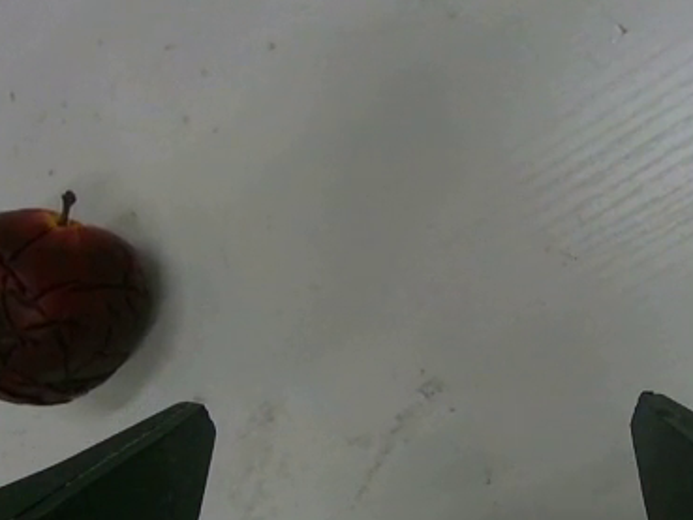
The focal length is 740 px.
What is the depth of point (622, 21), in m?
0.219
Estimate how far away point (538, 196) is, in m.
0.230
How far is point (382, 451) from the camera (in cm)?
25.3
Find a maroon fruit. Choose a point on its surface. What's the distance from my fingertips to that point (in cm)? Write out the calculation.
Where the fingertips would meet: pixel (419, 416), depth ≈ 14.9 cm
Maroon fruit: pixel (42, 295), depth ≈ 23.8 cm
Forward = object depth - fingertip depth = 23.8 - 14.9 = 8.9 cm
Right of the fingertips ≈ -12.5 cm
Down from the fingertips ≈ -2.7 cm
Straight-line distance = sqrt(forward^2 + right^2 + down^2) = sqrt(8.9^2 + (-12.5)^2 + (-2.7)^2) = 15.6 cm
